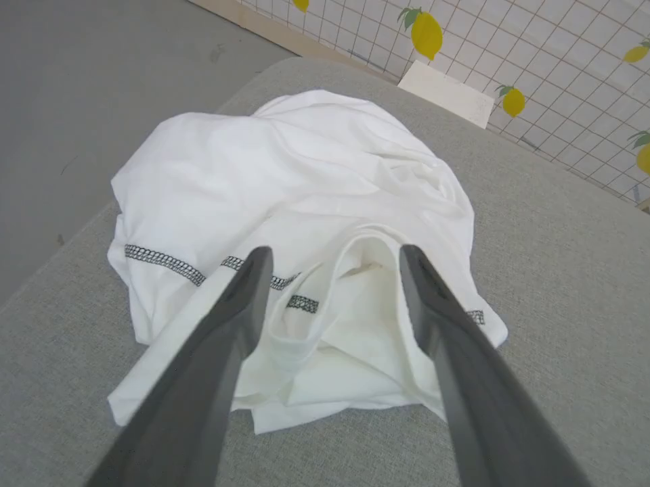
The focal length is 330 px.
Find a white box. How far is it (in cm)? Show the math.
Position in the image: (448, 95)
Edge pixels: (406, 72), (490, 114)
Span in pixels = sqrt((490 - 406)^2 + (114 - 72)^2) = 94 px
Actual span: about 22.1 cm
Distance from the camera = focal length * actual span / span in pixels = 330 * 22.1 / 94 = 77.6 cm
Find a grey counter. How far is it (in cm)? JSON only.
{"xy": [602, 325], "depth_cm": 25.9}
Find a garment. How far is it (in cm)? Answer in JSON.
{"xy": [297, 176], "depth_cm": 24.7}
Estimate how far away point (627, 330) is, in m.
0.261
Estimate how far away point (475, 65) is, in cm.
76.5
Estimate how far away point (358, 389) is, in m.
0.165
